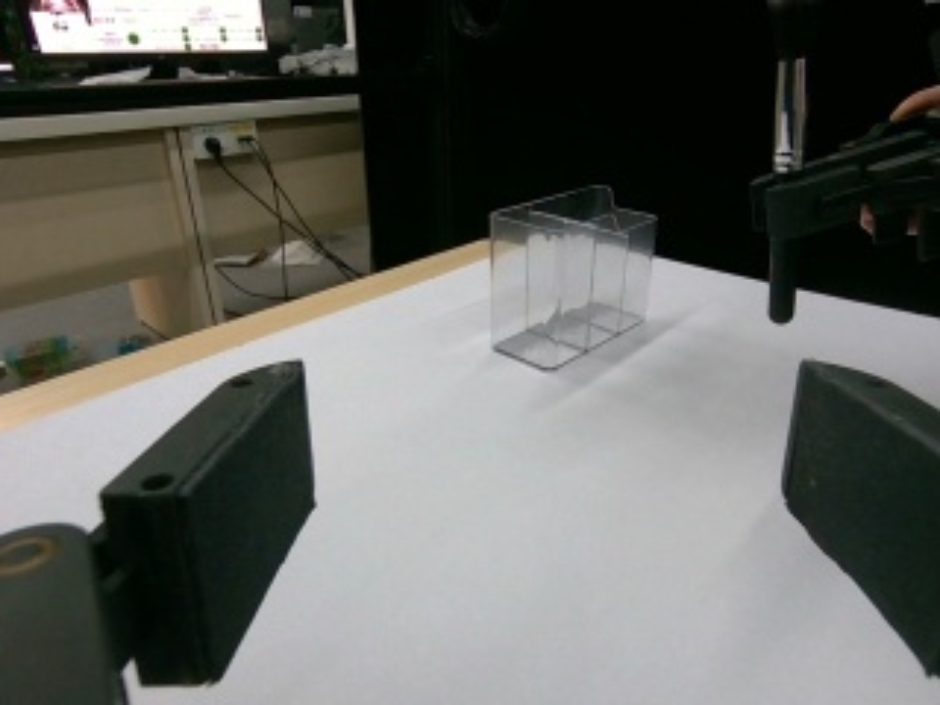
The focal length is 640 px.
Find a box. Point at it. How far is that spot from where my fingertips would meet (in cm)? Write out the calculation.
Where the fingertips would meet: pixel (553, 395), depth ≈ 11.4 cm
Box: pixel (571, 242), depth ≈ 41.2 cm
Ahead = object depth - fingertip depth = 41.2 - 11.4 = 29.8 cm
Right of the fingertips ≈ 3.7 cm
Down from the fingertips ≈ -7.9 cm
Straight-line distance = √(ahead² + right² + down²) = √(29.8² + 3.7² + (-7.9)²) = 31.1 cm
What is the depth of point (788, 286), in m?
0.299
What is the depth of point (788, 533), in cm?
30.2
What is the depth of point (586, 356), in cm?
46.7
